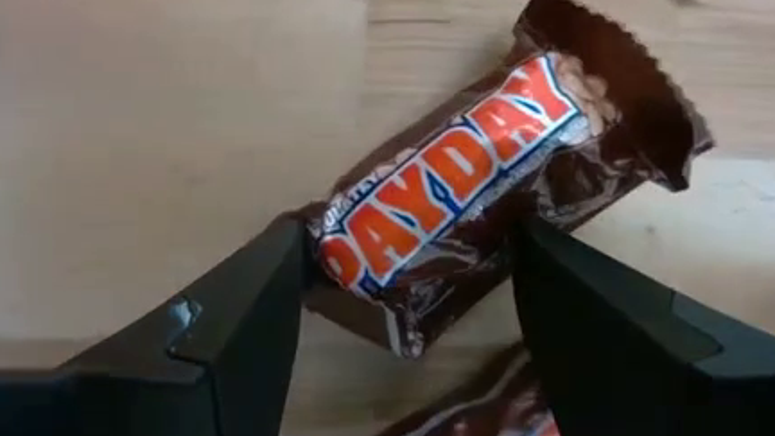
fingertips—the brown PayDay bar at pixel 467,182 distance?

Roughly 1.8 centimeters

